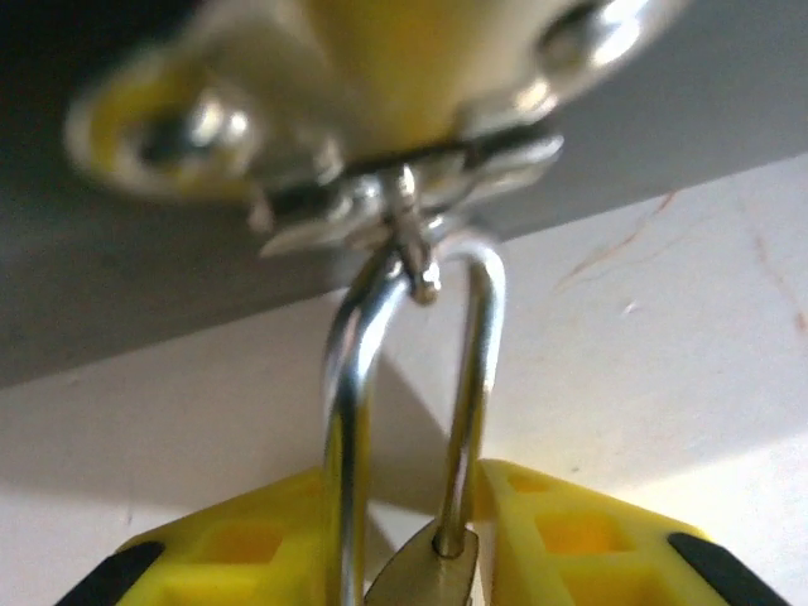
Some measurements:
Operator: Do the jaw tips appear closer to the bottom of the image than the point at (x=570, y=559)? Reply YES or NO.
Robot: NO
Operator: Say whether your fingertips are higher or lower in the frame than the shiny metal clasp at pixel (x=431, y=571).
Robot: higher
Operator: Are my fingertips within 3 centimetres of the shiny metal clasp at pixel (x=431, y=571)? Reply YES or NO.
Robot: YES
